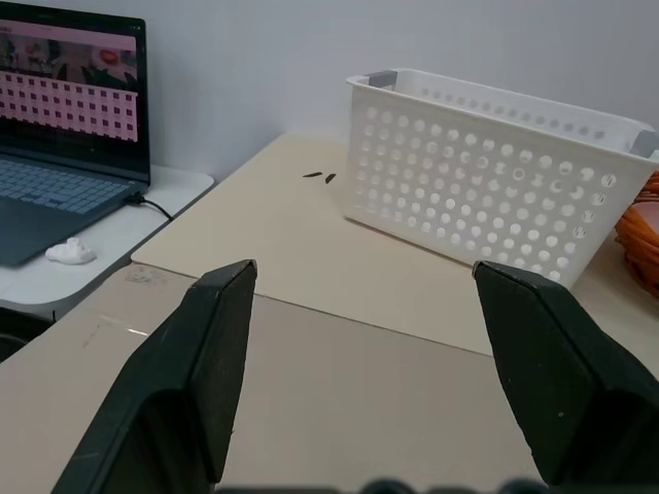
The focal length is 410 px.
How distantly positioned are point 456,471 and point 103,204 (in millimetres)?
530

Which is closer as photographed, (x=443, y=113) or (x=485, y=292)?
(x=485, y=292)

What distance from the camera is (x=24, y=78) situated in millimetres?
611

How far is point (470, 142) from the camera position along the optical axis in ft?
1.07

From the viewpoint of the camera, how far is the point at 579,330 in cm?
6.6

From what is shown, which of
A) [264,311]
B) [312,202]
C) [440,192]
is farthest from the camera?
[312,202]

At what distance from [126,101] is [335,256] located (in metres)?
0.43

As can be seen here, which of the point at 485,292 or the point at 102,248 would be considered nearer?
the point at 485,292

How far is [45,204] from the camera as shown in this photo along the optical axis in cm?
53.0

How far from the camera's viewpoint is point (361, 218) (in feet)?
1.34

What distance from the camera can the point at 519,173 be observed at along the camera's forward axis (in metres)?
0.32

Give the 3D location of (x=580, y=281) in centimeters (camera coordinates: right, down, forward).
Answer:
(24.1, 3.1, 38.9)

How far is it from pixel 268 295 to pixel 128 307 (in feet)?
0.32

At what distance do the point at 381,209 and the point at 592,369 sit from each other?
33.7 centimetres

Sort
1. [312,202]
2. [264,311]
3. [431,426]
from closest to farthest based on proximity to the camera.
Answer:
[431,426]
[264,311]
[312,202]

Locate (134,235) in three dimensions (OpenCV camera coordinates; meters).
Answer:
(-0.244, -0.018, 0.505)

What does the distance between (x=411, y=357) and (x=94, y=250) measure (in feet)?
1.27

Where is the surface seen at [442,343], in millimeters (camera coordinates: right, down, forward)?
(80, 67, 289)

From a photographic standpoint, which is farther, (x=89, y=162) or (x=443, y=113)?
(x=89, y=162)

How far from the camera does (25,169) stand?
60.7 centimetres

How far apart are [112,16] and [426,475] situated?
0.66m

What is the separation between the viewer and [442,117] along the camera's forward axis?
329 millimetres

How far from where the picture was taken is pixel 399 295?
329 millimetres
